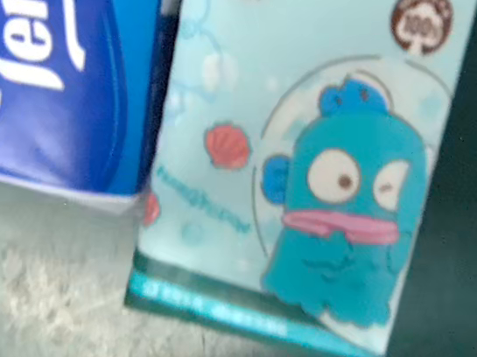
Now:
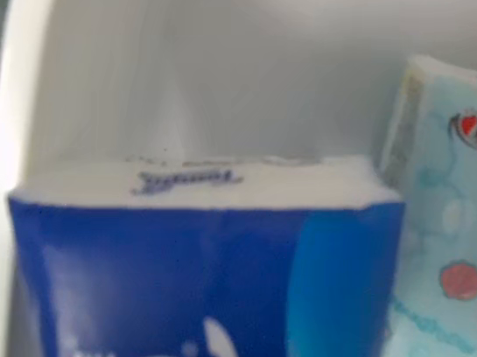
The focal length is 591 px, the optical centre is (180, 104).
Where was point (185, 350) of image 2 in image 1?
moved
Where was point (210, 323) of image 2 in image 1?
moved
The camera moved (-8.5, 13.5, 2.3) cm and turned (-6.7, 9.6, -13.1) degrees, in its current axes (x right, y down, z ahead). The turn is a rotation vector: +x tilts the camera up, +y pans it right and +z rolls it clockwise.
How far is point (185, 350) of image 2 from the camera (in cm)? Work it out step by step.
In image 1: it moved, so can't triangulate
Depth by eye: about 6.8 cm
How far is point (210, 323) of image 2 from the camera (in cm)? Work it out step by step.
In image 1: it moved, so can't triangulate
Depth by eye: about 6.8 cm
